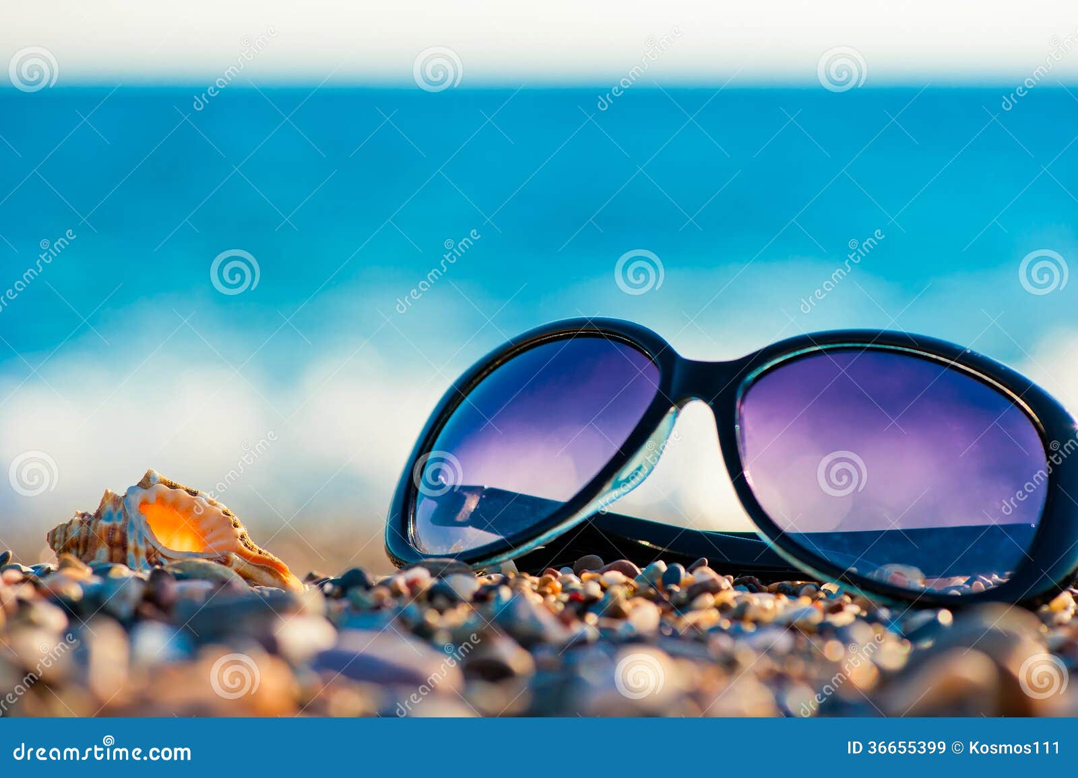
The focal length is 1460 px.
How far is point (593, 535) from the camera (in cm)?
35.4
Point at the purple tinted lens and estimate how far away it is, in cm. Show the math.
Position in the image: (895, 468)
Endpoints: (742, 409), (1037, 522)
Apparent size = sqrt((1037 - 742)^2 + (522 - 409)^2) = 316 px
Actual size ≈ 6.3 cm
Depth = focal length * actual size / apparent size = 1460 * 6.3 / 316 = 29.1 cm
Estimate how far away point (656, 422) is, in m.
0.308
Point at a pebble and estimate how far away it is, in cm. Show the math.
Position in the image: (389, 661)
Endpoints: (319, 652), (463, 673)
Apparent size = sqrt((463 - 319)^2 + (673 - 652)^2) = 146 px
Actual size ≈ 2.2 cm
Depth = focal length * actual size / apparent size = 1460 * 2.2 / 146 = 22.0 cm
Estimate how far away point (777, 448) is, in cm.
30.1
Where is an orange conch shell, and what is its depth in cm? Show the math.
Position in the image: (167, 533)
Endpoints: (55, 528), (299, 580)
Apparent size = sqrt((299 - 55)^2 + (580 - 528)^2) = 249 px
Actual size ≈ 5.3 cm
Depth = focal length * actual size / apparent size = 1460 * 5.3 / 249 = 31.1 cm
